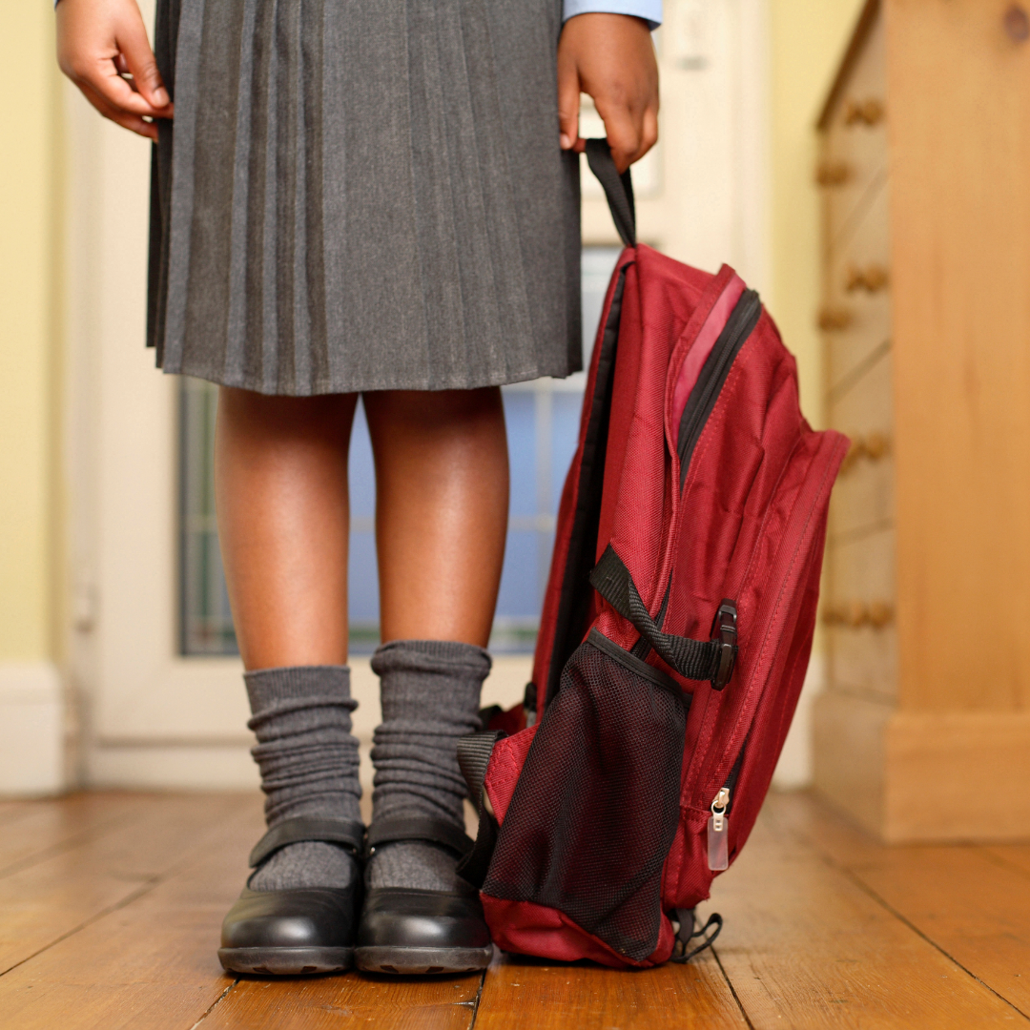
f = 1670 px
### Before I do anything, I need to know how wide the black school shoe seen at (422, 913) is. [centimeters] Tell me briefly.
About 8.9 cm across.

### Can u tell how long the red backpack is
[centimeters] Tell me briefly.
Around 41.1 cm long.

### Give an estimate of the overall length of the plastic buckle clip. [centimeters] Tell me briefly.
5.3 cm, roughly.

### Work out how far the red backpack seen at (656, 622) is from the grey slouchy sock seen at (423, 751). [centimeters] Tell me briefly.
Close to 18.4 cm.

### the depth at the black school shoe seen at (422, 913)? [centimeters] Answer in a sentence.
It's 95.7 cm away.

